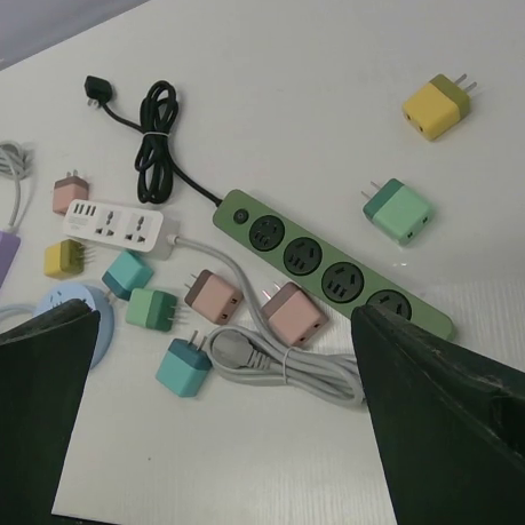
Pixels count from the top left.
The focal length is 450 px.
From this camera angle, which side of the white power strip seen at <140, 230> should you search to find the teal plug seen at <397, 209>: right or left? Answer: right
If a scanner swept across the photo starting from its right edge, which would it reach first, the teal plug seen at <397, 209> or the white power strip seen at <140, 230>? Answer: the teal plug
